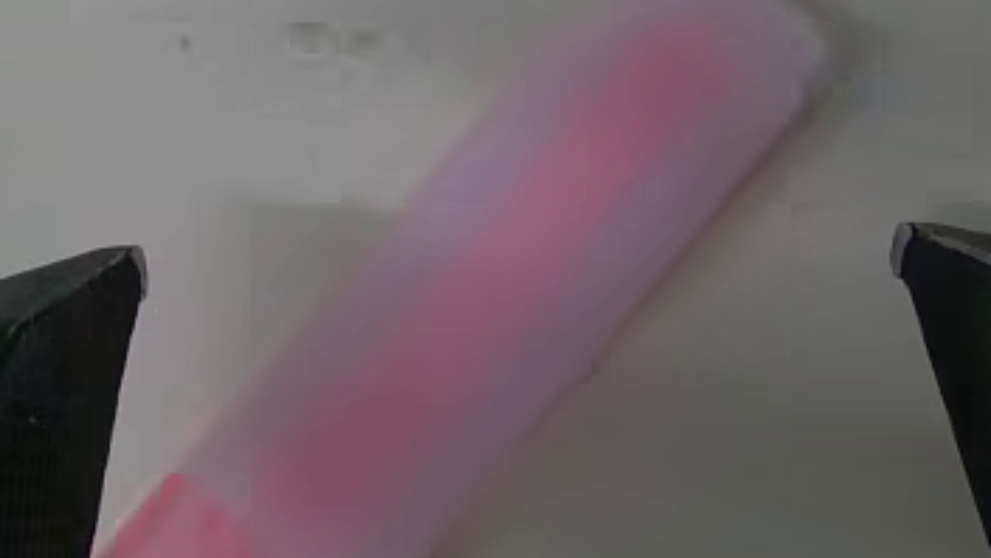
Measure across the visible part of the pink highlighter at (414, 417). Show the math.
Actual size ≈ 2.8 cm
Endpoints: (307, 324), (483, 478)
Apparent size = √((483 - 307)² + (478 - 324)²) = 234 px
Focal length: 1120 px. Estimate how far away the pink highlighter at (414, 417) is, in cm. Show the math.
Depth = focal length · actual size / apparent size = 1120 · 2.8 / 234 = 13.4 cm
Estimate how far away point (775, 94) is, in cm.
12.8
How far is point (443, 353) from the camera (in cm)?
12.9
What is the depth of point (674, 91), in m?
0.131
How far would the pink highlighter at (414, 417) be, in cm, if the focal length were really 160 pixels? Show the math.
Depth = focal length · actual size / apparent size = 160 · 2.8 / 234 = 1.9 cm
